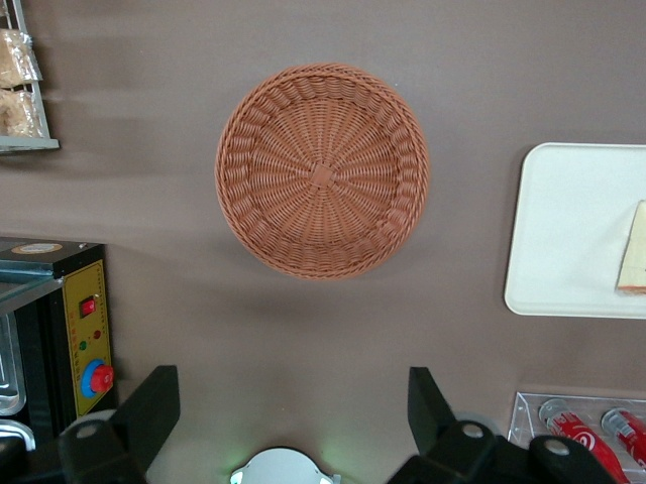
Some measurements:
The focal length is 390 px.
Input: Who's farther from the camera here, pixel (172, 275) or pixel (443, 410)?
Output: Pixel (172, 275) is further away.
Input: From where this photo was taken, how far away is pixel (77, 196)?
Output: Maybe 611 mm.
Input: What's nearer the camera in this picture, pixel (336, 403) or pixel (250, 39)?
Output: I'd say pixel (250, 39).
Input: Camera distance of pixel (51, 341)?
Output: The depth is 527 mm.
